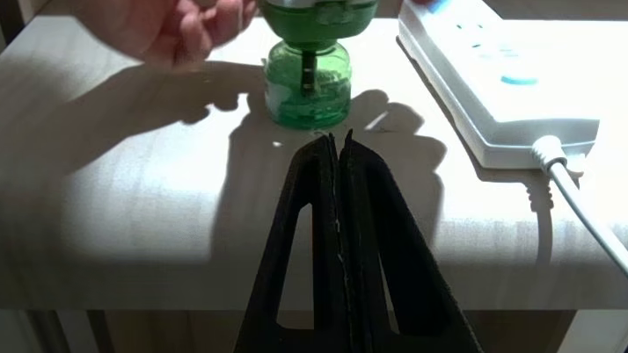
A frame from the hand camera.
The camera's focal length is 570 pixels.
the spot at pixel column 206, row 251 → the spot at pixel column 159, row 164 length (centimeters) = 4.6
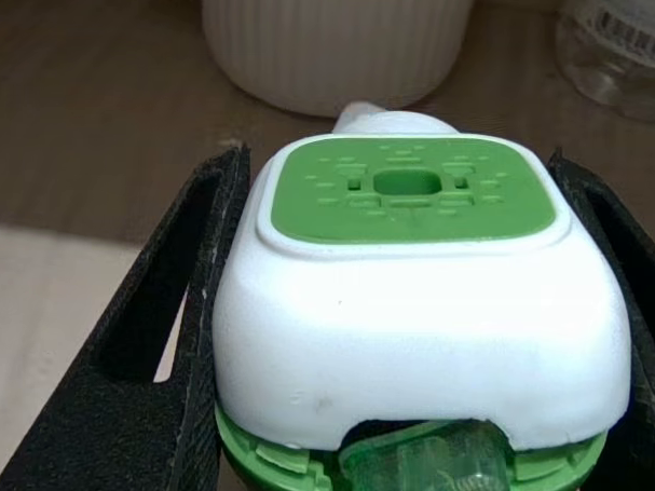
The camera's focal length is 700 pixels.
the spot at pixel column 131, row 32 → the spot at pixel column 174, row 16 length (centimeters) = 1.8
